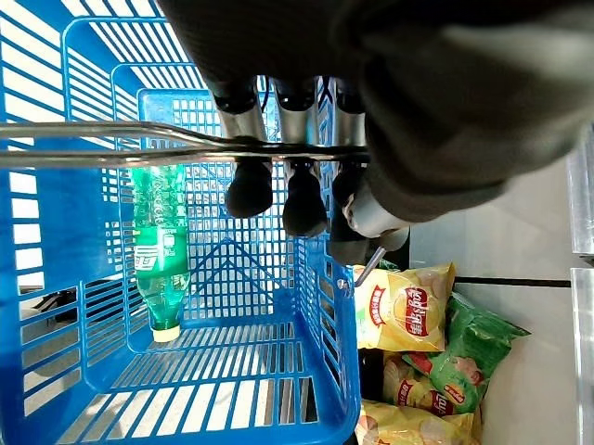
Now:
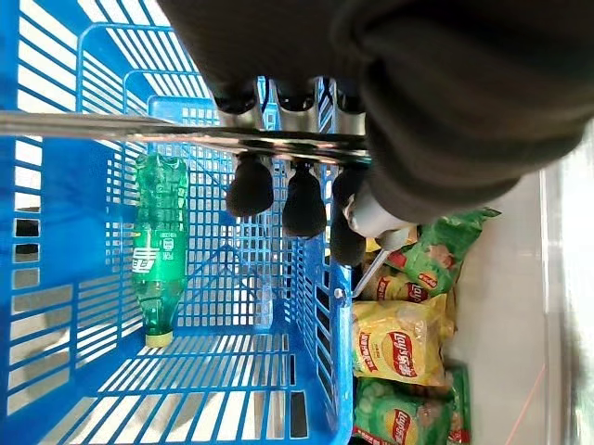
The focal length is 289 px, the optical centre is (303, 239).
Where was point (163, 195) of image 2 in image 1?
moved
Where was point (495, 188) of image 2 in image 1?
on the gripper
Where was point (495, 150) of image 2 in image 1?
on the gripper
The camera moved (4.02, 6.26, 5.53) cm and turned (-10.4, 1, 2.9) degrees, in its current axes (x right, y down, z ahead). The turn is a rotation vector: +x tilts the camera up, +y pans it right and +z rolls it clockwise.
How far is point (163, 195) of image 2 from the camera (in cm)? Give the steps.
Same point in image 1: it moved, so can't triangulate
Estimated depth ≈ 30.9 cm
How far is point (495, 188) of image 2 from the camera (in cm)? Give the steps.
Same point in image 1: it moves with the camera, so can't triangulate
Estimated depth ≈ 6.2 cm
